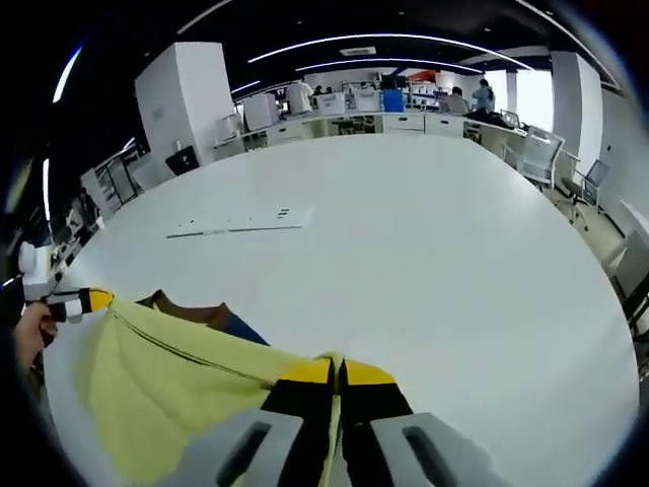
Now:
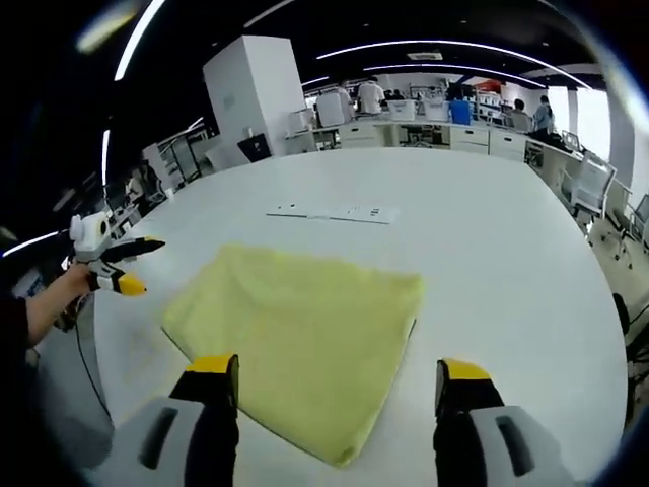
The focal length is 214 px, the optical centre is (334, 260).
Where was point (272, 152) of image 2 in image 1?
[200, 164]
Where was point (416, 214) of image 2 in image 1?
[338, 209]
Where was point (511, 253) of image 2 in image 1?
[480, 243]
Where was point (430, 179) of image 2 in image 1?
[358, 164]
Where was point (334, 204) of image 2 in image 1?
[237, 212]
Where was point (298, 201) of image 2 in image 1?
[199, 215]
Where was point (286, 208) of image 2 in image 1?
[185, 225]
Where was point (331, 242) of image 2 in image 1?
[224, 267]
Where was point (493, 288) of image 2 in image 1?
[467, 305]
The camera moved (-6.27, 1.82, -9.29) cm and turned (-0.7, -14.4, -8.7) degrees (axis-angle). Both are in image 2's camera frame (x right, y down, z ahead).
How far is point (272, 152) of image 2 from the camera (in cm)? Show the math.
Match in image 1: (200, 164)
Lens distortion: too large to triangulate
Depth by eye ~ 243.9 cm
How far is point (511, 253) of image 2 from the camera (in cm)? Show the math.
Match in image 1: (480, 243)
Lens distortion: too large to triangulate
Depth by eye ~ 24.1 cm
